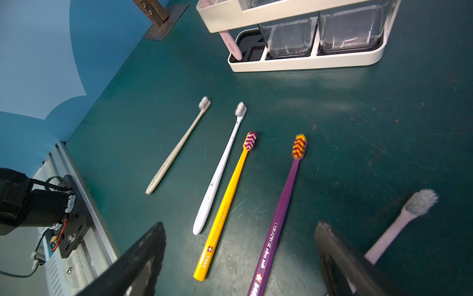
Query: Determine if the end effector, advanced 0.15 m along its pointing direction, would still be short of the purple toothbrush at (283, 204). (yes/no)
Result: No
Query: Which way to the purple toothbrush at (283, 204) from the tool tip, left or right?
Result: The side of the gripper that the purple toothbrush at (283, 204) is on is the right.
